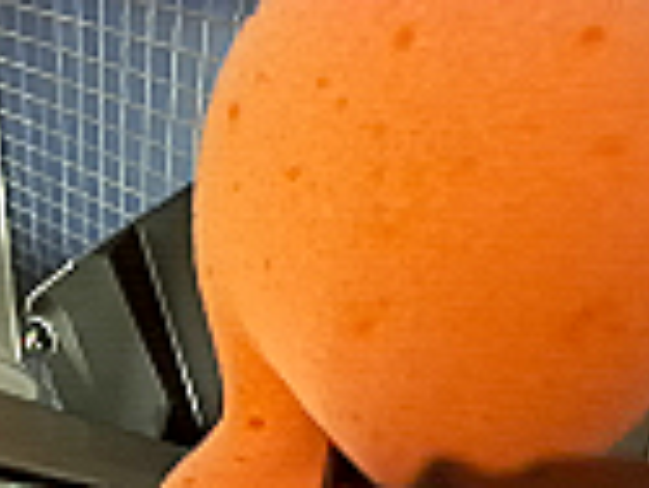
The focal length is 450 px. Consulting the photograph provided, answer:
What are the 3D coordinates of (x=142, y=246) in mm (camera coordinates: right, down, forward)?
(-207, 3, 505)

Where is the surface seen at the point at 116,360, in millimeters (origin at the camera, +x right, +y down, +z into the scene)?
(-239, 135, 507)

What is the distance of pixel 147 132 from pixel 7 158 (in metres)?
0.420

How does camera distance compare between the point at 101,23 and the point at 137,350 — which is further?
the point at 101,23

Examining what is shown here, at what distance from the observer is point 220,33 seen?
62.1 centimetres

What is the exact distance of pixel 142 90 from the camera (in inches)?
28.00

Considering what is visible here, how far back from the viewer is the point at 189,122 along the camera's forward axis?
69.4 centimetres

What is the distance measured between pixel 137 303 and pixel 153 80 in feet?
1.282

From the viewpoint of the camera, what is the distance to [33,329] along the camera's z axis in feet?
1.775

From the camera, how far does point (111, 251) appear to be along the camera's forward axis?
0.482 m

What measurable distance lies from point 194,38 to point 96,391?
49.7 cm

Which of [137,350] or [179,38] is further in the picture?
[179,38]

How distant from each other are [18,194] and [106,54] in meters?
0.435

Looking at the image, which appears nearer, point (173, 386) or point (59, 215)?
point (173, 386)

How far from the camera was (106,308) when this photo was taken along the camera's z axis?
0.495m

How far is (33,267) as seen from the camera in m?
1.016

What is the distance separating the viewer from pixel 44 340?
548 mm

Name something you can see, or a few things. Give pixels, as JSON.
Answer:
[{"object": "sponge", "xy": [459, 236]}]
